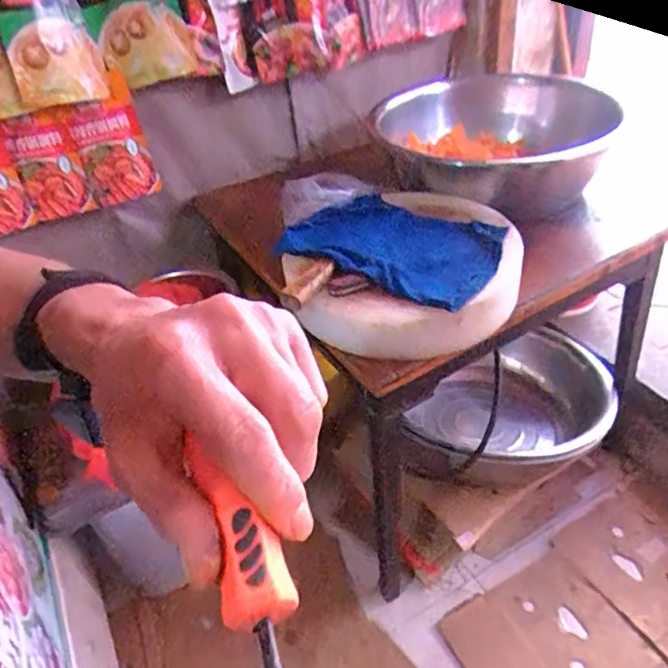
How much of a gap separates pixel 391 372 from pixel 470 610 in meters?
0.71

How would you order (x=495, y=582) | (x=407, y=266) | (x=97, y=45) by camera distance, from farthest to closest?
(x=495, y=582)
(x=97, y=45)
(x=407, y=266)

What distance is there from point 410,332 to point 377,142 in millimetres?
640

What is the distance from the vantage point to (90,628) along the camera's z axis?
3.728 feet

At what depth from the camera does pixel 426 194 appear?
3.920ft

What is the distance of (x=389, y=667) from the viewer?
1220 millimetres

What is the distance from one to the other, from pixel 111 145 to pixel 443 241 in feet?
2.56

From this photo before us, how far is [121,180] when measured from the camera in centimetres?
128.5

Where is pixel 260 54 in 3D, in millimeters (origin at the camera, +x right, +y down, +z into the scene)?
(-172, -656, 1335)

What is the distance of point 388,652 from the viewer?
1242mm

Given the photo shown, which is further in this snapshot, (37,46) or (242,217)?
(242,217)

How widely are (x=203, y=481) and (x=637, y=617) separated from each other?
1355 mm

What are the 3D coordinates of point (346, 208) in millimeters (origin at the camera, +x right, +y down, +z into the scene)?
(23, -243, 1098)

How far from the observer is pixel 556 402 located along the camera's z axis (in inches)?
63.71

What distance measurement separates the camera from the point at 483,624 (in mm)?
1267

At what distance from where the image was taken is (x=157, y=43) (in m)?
1.19

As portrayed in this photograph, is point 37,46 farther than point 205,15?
No

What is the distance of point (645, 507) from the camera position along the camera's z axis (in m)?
1.44

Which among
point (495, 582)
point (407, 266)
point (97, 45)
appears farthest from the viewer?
point (495, 582)

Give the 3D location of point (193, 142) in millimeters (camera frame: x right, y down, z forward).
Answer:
(-349, -474, 1411)

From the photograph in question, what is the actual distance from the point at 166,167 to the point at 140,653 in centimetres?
114.5

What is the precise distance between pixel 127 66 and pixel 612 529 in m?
1.52

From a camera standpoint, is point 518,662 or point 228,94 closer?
point 518,662
